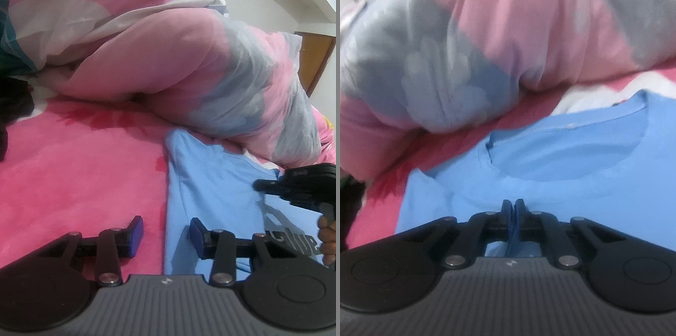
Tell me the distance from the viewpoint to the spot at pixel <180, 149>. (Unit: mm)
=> 256 millimetres
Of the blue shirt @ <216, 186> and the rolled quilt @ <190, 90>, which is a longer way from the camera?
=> the rolled quilt
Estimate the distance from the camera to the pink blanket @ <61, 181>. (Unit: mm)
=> 143 millimetres
